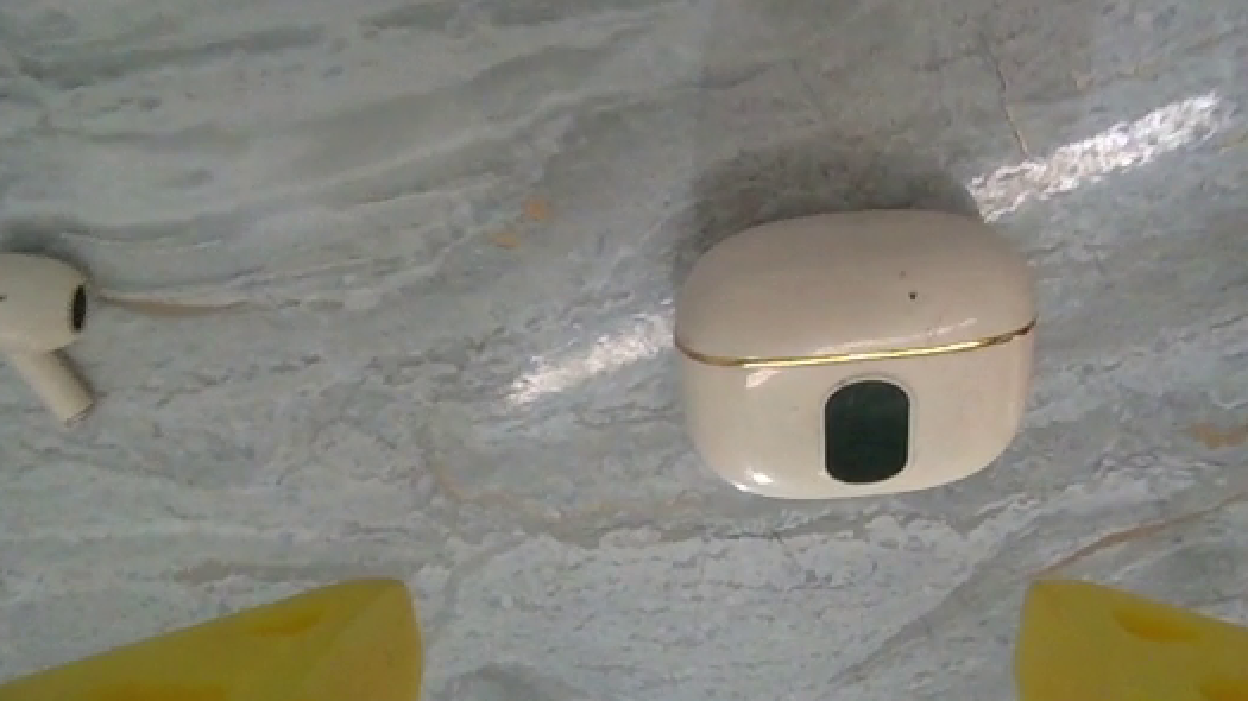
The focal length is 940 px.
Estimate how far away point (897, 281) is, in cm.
12.9
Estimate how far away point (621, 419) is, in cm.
16.2
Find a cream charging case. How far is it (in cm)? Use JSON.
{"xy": [859, 345], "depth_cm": 12.9}
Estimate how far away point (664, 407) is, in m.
0.162
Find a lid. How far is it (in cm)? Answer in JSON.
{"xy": [837, 286], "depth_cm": 13.0}
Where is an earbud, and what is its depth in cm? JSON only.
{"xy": [17, 305], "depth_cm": 13.9}
